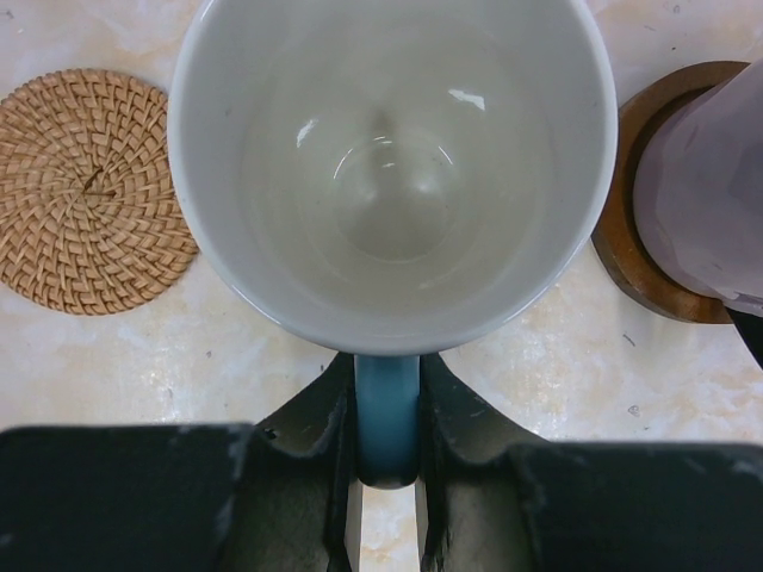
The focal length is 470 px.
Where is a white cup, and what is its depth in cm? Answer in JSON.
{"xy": [390, 163], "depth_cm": 16.0}
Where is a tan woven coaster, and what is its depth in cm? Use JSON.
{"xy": [97, 241], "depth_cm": 18.6}
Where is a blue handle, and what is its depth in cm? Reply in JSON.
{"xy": [385, 380], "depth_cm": 9.9}
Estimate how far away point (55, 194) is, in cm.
18.5
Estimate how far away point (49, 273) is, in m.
0.186
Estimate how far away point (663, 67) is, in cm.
19.9
